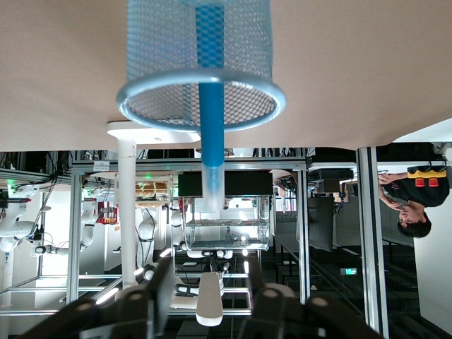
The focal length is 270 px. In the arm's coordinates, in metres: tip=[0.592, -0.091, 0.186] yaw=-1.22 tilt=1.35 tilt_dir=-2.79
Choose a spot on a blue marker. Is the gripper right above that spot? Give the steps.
Blue marker: at (211, 120)
Where the gripper would land: above the picture
Gap right in the picture ≈ 0.004 m
Gap up in the picture ≈ 0.037 m, after correcting for the viewing angle (in raw pixels, the point is below the landing spot)
Picture right, in the arm's axes = (cos(yaw), sin(yaw)) = (cos(-1.22), sin(-1.22)) = (0.344, -0.939)
Picture up, in the arm's axes = (-sin(yaw), cos(yaw)) = (0.939, 0.344)
Move = gap right · picture right + gap up · picture up = 0.004 · (0.344, -0.939) + 0.037 · (0.939, 0.344) = (0.036, 0.009) m
Goal = tip + move = (0.592, -0.091) + (0.036, 0.009) = (0.628, -0.082) m
Distance to move = √(0.036² + 0.009²) = 0.037 m
Lined up (within 0.02 m)? 0.037 ≥ 0.02, so no
